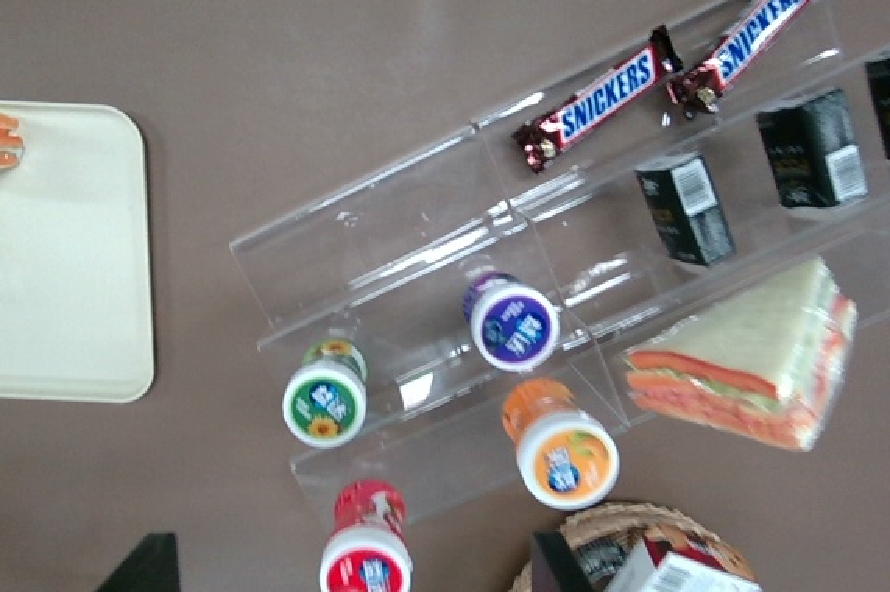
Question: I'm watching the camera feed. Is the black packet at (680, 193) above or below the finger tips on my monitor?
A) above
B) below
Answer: A) above

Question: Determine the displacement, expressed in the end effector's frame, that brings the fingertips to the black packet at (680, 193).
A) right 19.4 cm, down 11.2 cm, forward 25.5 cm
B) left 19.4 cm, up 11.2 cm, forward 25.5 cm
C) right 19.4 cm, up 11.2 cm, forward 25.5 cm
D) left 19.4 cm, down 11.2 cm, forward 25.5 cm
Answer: C) right 19.4 cm, up 11.2 cm, forward 25.5 cm

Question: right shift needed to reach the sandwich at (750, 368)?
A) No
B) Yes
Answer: B) Yes

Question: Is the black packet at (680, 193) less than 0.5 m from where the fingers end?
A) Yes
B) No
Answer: A) Yes

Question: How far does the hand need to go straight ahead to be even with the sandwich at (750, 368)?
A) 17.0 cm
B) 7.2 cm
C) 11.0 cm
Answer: A) 17.0 cm

